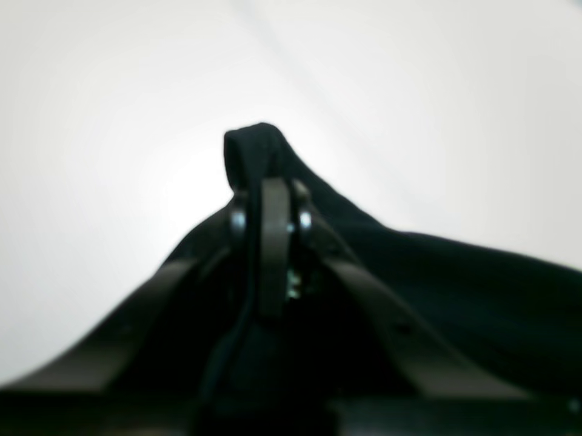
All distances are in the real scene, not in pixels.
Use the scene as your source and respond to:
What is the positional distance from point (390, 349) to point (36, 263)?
5.93 inches

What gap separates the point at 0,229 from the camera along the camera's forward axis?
136 millimetres

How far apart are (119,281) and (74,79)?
0.375 feet

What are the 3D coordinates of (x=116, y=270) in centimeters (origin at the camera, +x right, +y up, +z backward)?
(-7.9, -2.4, -14.2)

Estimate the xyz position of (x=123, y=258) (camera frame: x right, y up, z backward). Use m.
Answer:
(-0.077, -0.018, -0.144)

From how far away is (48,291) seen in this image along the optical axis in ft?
0.437

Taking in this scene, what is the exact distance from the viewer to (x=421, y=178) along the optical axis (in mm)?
191

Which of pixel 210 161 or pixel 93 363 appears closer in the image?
pixel 93 363

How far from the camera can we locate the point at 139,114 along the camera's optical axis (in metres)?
0.169

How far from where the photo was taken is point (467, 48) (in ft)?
0.747

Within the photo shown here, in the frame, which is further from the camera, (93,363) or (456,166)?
(456,166)

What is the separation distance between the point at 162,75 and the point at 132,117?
0.102 ft

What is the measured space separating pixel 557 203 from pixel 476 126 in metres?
0.064

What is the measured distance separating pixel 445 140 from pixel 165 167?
0.160m

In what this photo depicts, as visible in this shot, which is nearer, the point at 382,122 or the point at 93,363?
the point at 93,363

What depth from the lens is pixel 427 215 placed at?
183 millimetres

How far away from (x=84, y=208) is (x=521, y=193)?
0.236 m

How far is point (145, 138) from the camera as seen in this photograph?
0.165 m

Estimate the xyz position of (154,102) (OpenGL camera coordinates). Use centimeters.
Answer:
(-7.4, 6.3, -17.3)

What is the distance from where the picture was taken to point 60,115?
0.524 ft

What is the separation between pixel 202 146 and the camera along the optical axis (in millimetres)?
170
